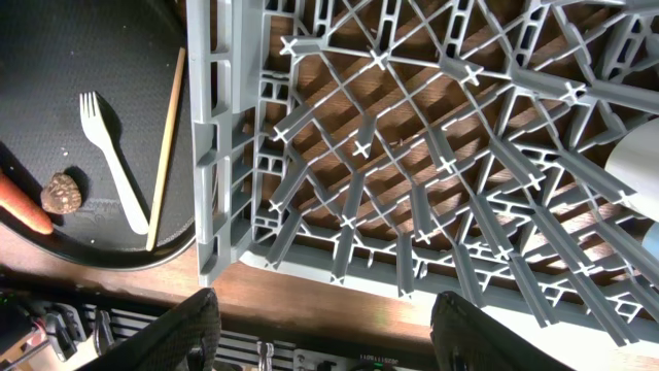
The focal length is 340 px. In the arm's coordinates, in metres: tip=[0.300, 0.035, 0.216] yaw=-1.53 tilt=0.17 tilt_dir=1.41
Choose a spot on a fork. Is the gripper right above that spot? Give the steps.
Fork: at (95, 129)
Where the gripper would land: (364, 153)
Error right in the picture ~ -0.282 m
Error up in the picture ~ -0.011 m (measured in the arm's xy plane; from this camera angle, the point appears above the landing spot)
Picture right, in the arm's axes = (cos(yaw), sin(yaw)) = (cos(-1.53), sin(-1.53)) = (0.041, -0.999)
Picture up, in the arm's axes = (-sin(yaw), cos(yaw)) = (0.999, 0.041)
Move = error right * picture right + error up * picture up = -0.282 * (0.041, -0.999) + (-0.011) * (0.999, 0.041) = (-0.023, 0.281) m
New position = tip + move = (0.300, 0.035) + (-0.023, 0.281) = (0.277, 0.316) m
Distance to move = sqrt((-0.023)**2 + 0.281**2) = 0.282 m
Lined up (within 0.02 m)? 0.282 >= 0.02, so no
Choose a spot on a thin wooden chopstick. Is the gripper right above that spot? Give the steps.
Thin wooden chopstick: at (168, 137)
Where the gripper would land: (364, 153)
Error right in the picture ~ -0.199 m
Error up in the picture ~ -0.016 m (measured in the arm's xy plane; from this camera angle, the point appears above the landing spot)
Picture right, in the arm's axes = (cos(yaw), sin(yaw)) = (cos(-1.53), sin(-1.53)) = (0.041, -0.999)
Picture up, in the arm's axes = (-sin(yaw), cos(yaw)) = (0.999, 0.041)
Move = error right * picture right + error up * picture up = -0.199 * (0.041, -0.999) + (-0.016) * (0.999, 0.041) = (-0.024, 0.198) m
New position = tip + move = (0.300, 0.035) + (-0.024, 0.198) = (0.276, 0.233) m
Distance to move = sqrt((-0.024)**2 + 0.198**2) = 0.199 m
Lined up (within 0.02 m)? 0.199 >= 0.02, so no
